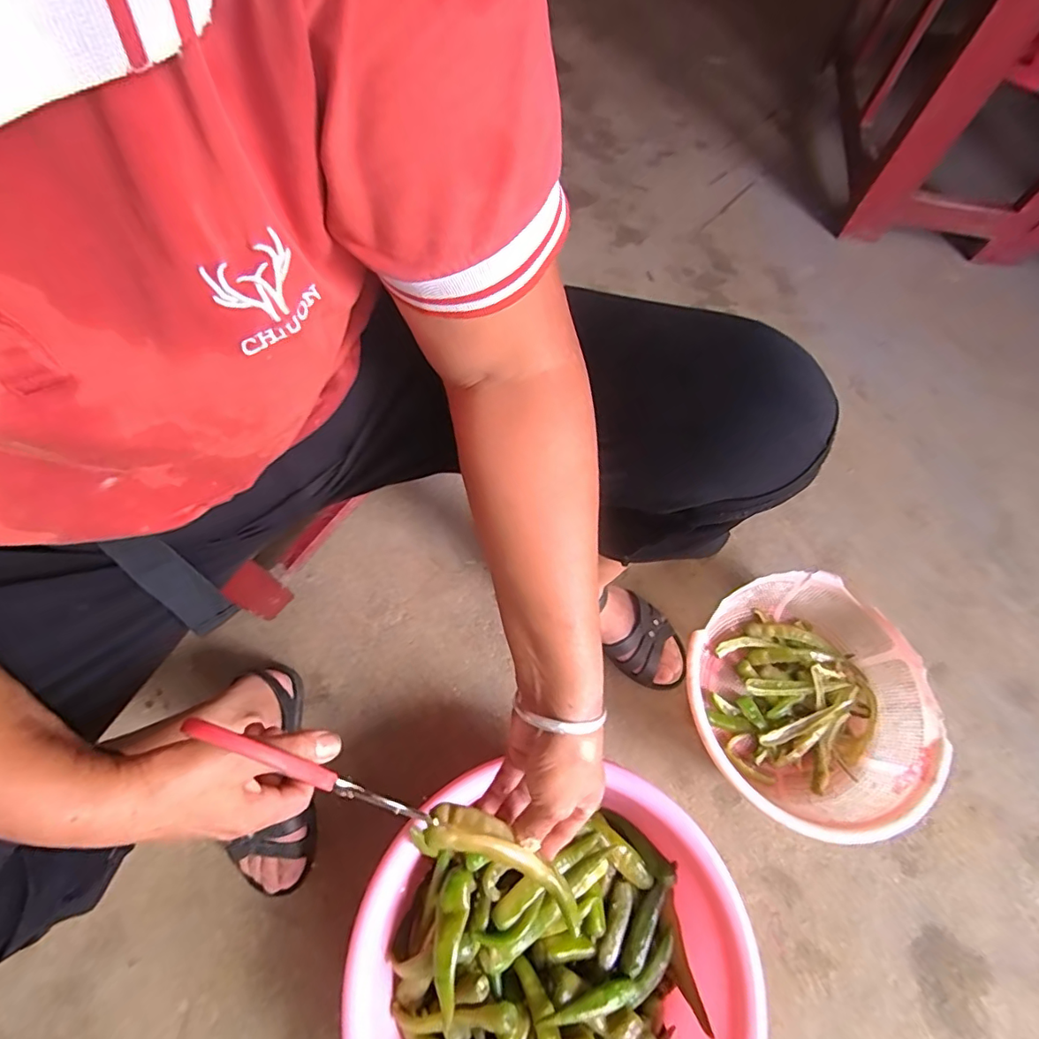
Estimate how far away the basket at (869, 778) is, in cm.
63.8
